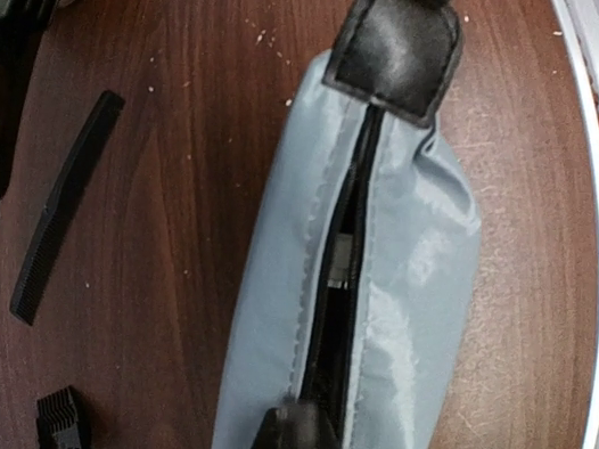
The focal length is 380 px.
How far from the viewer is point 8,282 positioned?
22.2 cm

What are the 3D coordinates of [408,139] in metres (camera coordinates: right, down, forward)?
(0.027, -0.021, 0.091)

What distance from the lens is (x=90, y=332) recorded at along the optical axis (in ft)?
0.696

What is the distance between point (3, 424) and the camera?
215 mm

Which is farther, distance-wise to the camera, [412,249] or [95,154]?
[95,154]

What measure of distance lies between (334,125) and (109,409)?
0.227 meters

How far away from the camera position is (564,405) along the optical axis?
0.179 m

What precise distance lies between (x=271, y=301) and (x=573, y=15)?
0.921 feet

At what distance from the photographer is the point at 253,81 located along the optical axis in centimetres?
21.4

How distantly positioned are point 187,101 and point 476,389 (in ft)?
0.780

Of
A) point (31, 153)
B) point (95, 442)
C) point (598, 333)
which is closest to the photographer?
point (598, 333)

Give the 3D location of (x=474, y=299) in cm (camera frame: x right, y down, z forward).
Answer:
(9.5, 4.0, 19.1)

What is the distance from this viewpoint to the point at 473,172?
0.645 feet

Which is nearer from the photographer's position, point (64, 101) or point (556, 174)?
point (556, 174)

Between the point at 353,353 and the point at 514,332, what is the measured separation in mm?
146

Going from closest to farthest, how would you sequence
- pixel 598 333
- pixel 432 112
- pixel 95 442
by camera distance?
1. pixel 432 112
2. pixel 598 333
3. pixel 95 442

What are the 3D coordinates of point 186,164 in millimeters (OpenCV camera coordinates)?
(-66, -35, 214)

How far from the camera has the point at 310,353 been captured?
0.295 ft

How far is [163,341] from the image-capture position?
207 millimetres

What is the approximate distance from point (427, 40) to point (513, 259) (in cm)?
15.2

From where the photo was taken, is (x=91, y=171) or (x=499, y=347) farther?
(x=91, y=171)

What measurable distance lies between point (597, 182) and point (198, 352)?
0.261m

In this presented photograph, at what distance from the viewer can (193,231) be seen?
0.210 metres
